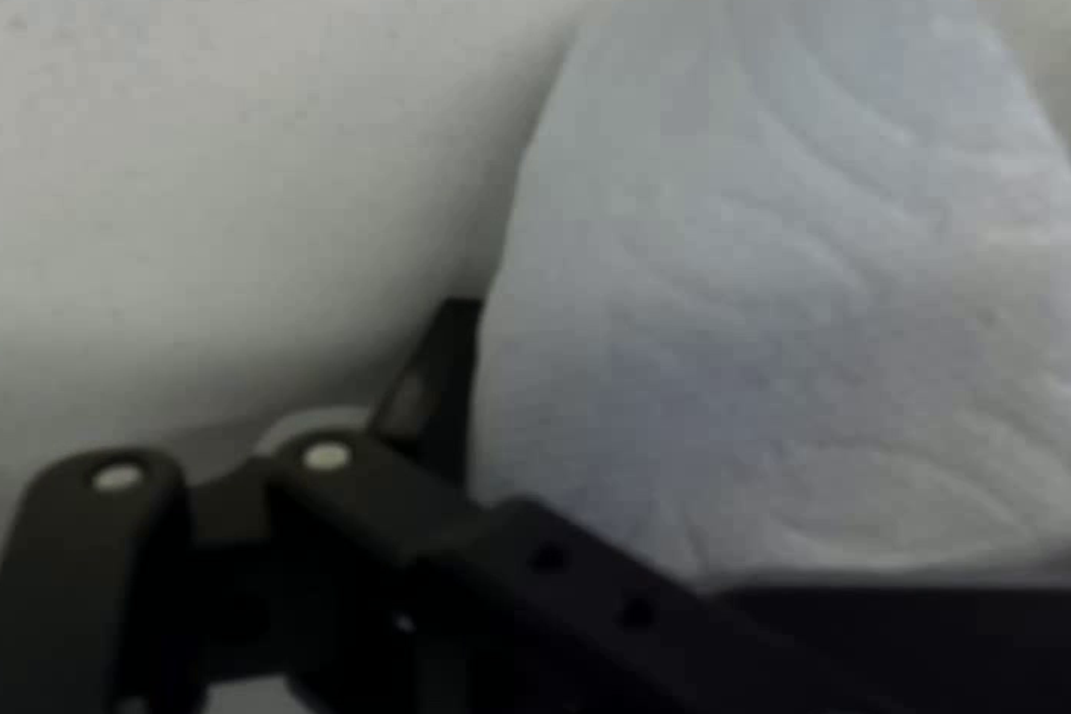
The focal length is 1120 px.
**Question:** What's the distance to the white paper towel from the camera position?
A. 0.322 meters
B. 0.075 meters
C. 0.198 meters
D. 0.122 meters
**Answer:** D

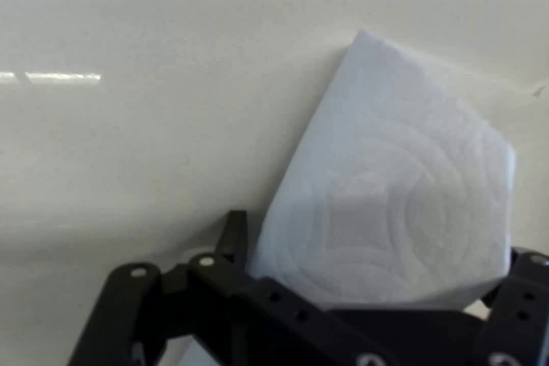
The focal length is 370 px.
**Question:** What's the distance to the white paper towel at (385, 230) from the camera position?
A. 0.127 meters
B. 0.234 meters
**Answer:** A

